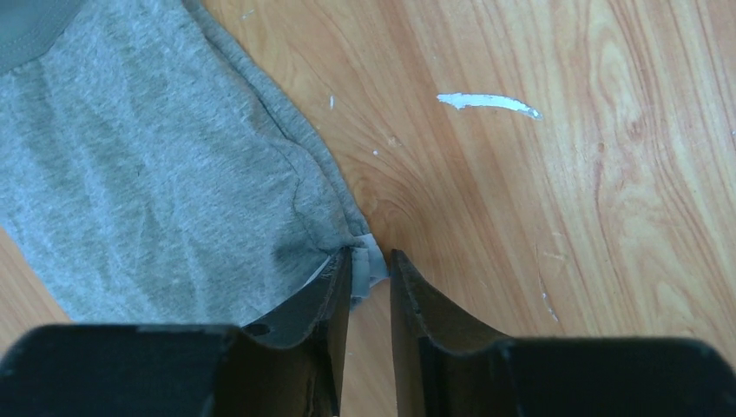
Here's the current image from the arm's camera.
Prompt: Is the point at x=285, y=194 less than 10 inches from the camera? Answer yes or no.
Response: Yes.

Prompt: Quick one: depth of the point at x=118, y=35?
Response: 5.7 inches.

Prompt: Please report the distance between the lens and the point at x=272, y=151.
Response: 5.7 inches.

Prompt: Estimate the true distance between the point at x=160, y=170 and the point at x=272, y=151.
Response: 2.2 inches.

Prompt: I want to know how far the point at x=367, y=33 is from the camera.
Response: 5.1 inches.

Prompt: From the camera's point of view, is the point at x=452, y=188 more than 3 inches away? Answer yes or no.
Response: Yes.

